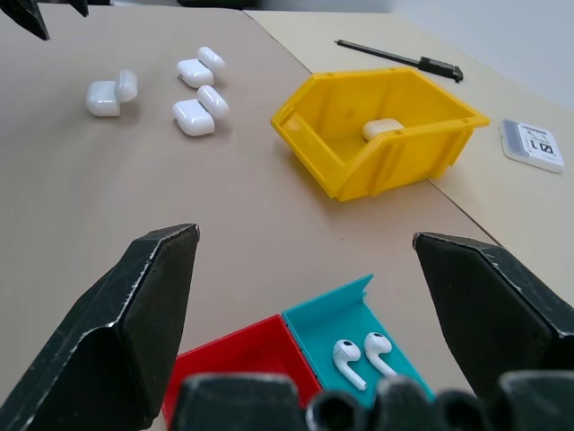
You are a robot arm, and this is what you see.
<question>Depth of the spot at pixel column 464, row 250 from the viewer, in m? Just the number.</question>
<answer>0.075</answer>
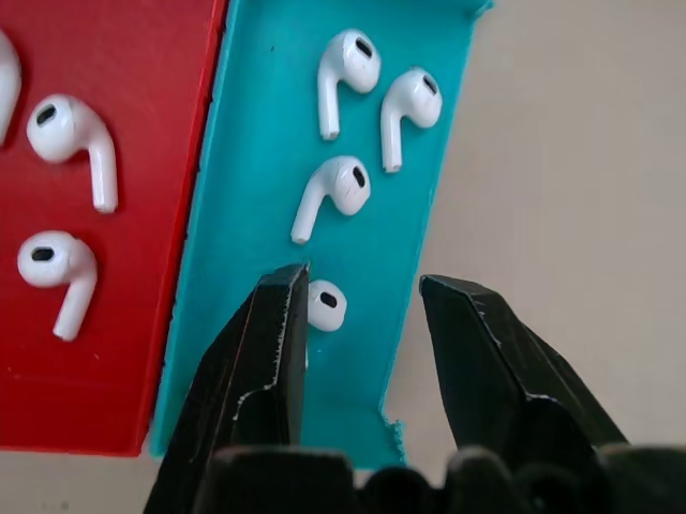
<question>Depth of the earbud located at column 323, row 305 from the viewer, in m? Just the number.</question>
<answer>0.134</answer>
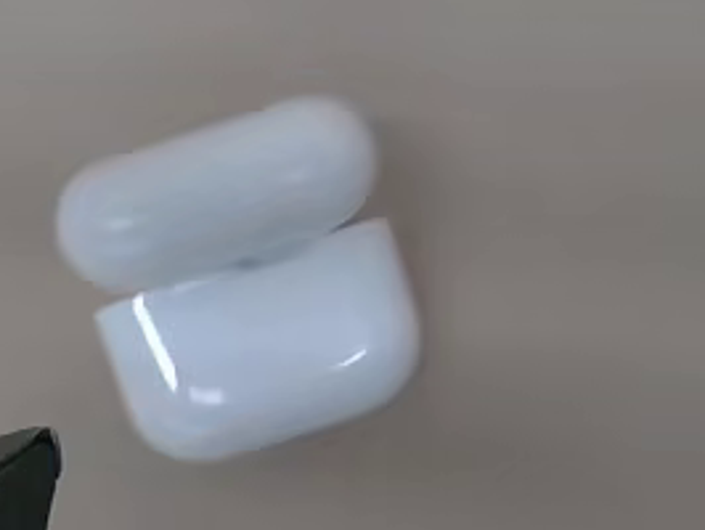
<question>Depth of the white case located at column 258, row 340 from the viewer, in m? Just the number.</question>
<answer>0.156</answer>
